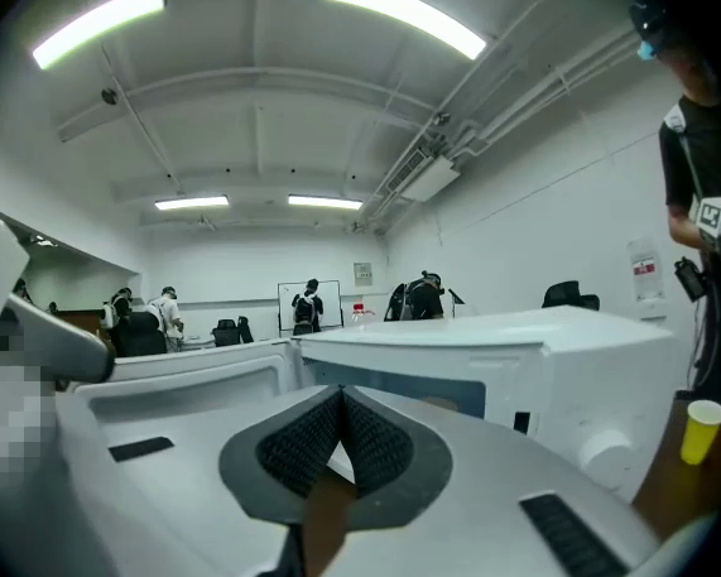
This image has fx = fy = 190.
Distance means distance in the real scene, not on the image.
<question>how far apart pixel (351, 298) and pixel (248, 214)</question>
<answer>2.85 meters</answer>
<question>Tell me the distance between pixel (515, 200) and pixel (461, 160).</question>
<answer>0.99 meters</answer>
<question>Measure the straight-line distance from pixel (407, 226) to pixel (461, 245).</question>
<answer>1.48 meters</answer>
<question>Identify whichever of pixel (248, 214) and pixel (515, 200) lies farther from the camera.</question>
<answer>pixel (248, 214)</answer>
